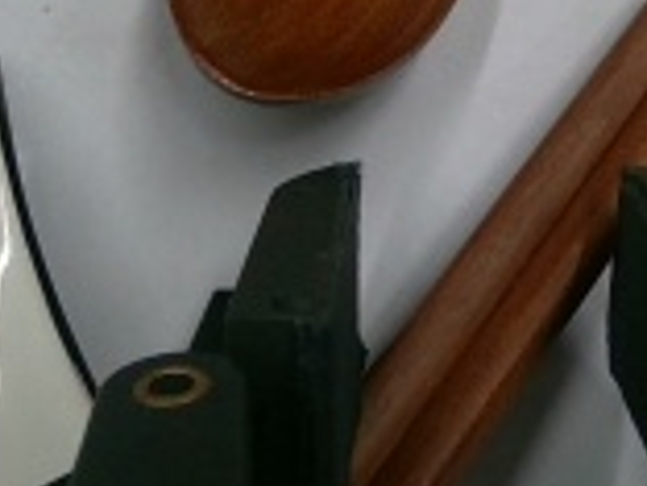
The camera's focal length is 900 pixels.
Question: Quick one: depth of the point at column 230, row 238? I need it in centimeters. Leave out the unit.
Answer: 12.1

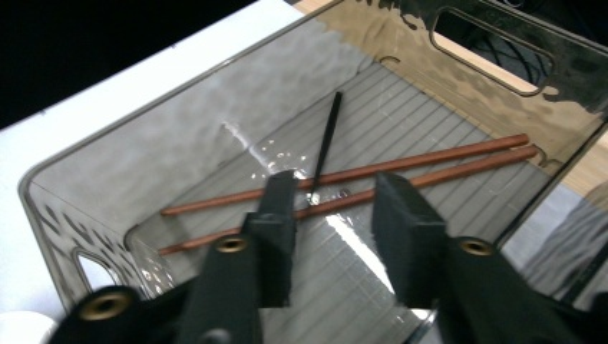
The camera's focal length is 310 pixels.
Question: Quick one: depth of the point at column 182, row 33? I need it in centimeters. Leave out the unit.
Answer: 35.5

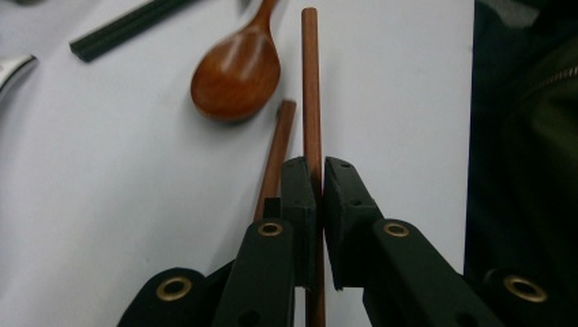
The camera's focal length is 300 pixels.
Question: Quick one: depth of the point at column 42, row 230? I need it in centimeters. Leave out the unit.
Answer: 12.1

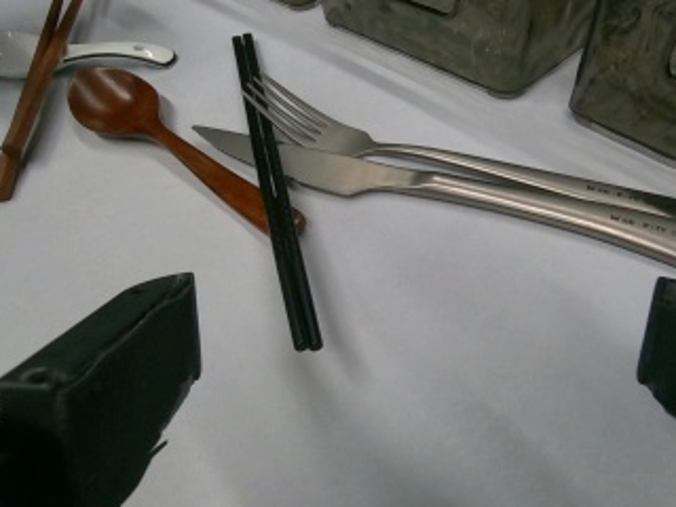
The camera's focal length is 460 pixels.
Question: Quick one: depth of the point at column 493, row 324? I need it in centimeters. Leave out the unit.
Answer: 14.5

